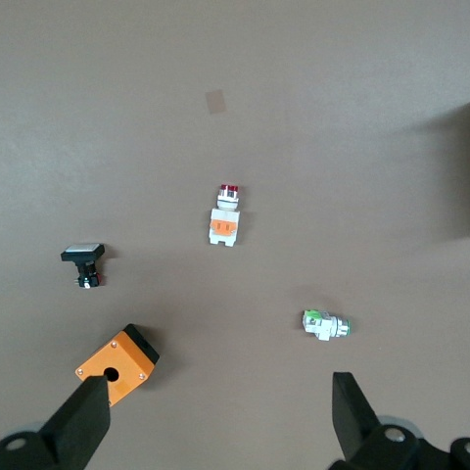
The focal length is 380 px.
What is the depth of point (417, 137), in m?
0.514
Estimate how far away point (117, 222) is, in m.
0.549
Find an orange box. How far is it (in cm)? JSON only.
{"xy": [117, 364], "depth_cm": 51.4}
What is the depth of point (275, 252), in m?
0.547
